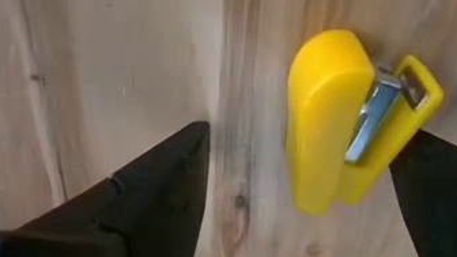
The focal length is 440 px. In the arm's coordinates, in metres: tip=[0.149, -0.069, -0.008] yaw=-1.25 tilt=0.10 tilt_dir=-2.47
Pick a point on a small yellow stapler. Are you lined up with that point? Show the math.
Small yellow stapler: at (361, 106)
Spot straight below the gripper: (300, 152)
Gap right in the image ≈ 0.009 m
Gap up in the image ≈ 0.022 m
Image right, in the arm's axes = (cos(yaw), sin(yaw)) = (cos(-1.25), sin(-1.25)) = (0.315, -0.949)
Image up, in the arm's axes = (-sin(yaw), cos(yaw)) = (0.949, 0.315)
Move = gap right * image right + gap up * image up = 0.009 * (0.315, -0.949) + 0.022 * (0.949, 0.315) = (0.024, -0.002) m
Target = tip + move = (0.149, -0.069) + (0.024, -0.002) = (0.173, -0.071) m
Length of the move = sqrt(0.024^2 + (-0.002)^2) = 0.024 m
Lined up (within 0.02 m)? 0.024 >= 0.02, so no
